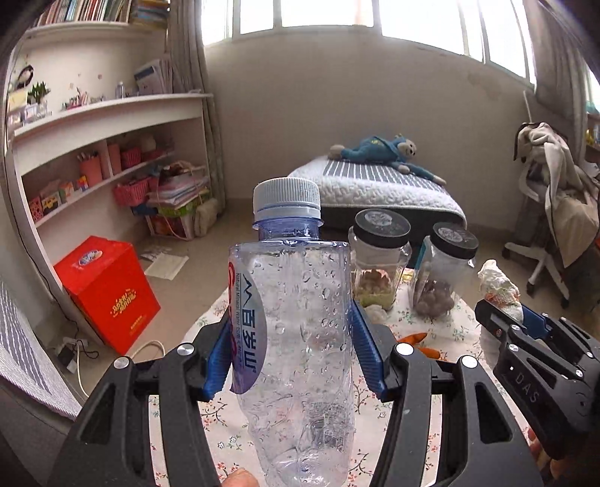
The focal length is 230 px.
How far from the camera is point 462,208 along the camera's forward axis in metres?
1.08

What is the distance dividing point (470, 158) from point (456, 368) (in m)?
1.35

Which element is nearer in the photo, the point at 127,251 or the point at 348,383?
the point at 348,383

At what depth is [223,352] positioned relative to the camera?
0.09 m

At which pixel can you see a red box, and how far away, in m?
(107, 292), 0.497 m

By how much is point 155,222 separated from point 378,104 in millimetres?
1355

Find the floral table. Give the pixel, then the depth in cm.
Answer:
(436, 423), 20.6 cm

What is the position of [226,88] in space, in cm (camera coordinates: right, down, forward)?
(-37.9, -88.4, 101.4)

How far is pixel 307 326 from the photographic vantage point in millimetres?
89

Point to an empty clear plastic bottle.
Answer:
[296, 336]

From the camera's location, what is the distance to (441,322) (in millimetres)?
357

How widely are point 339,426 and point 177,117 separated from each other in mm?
1155

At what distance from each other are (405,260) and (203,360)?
343 millimetres

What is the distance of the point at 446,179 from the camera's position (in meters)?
1.03

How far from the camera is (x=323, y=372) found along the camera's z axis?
0.289 feet

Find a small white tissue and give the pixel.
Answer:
(373, 311)

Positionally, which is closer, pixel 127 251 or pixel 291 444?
pixel 291 444

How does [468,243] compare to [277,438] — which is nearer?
[277,438]

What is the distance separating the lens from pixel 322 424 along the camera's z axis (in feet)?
0.28

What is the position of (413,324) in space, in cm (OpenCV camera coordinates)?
(21.4, 13.8, 36.5)

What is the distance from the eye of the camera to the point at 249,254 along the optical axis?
0.302 ft
